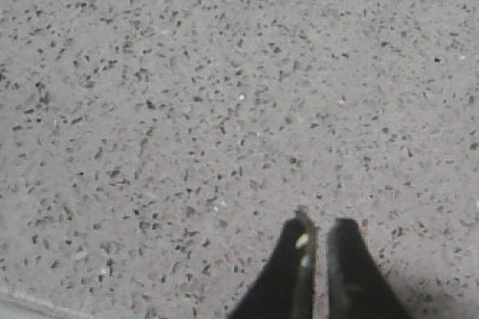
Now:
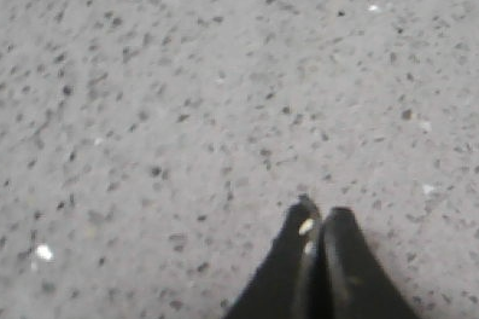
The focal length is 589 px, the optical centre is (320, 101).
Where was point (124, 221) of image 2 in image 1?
[270, 191]
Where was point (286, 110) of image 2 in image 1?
[385, 130]
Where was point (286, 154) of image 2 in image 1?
[381, 162]
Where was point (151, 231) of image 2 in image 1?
[286, 200]
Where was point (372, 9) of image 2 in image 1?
[462, 58]
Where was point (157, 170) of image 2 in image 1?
[293, 161]
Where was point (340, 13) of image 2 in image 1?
[436, 60]
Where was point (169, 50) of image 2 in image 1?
[309, 75]
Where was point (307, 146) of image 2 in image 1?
[396, 159]
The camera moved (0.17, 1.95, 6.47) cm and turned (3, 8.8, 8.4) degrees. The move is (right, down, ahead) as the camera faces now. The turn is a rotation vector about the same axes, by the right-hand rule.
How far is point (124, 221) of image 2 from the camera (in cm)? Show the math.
In image 1: (270, 191)
Lens distortion: small
Without the rotation = (270, 191) rotated by (-3, -8.8, -8.4) degrees = (193, 239)
Shift in x = 193 - 124 = 69 px
Pixels from centre = 193 - 320 = -127 px
Depth = (focal length * move right - pixels from centre * move ahead) / shift = (589 * 0.17 - (-127) * 6.47) / 69 = (100.13 - (-821.69)) / 69 = 921.82 / 69 = 13.4 cm
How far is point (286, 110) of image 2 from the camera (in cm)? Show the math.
In image 1: (385, 130)
Lens distortion: small
Without the rotation = (385, 130) rotated by (-3, -8.8, -8.4) degrees = (300, 158)
Shift in y = 158 - 110 = 48 px
Pixels from centre = 158 - 101 = 57 px
Depth = (focal length * move down - pixels from centre * move ahead) / shift = (589 * 1.95 - 57 * 6.47) / 48 = (1148.55 - 368.79) / 48 = 779.76 / 48 = 16.2 cm
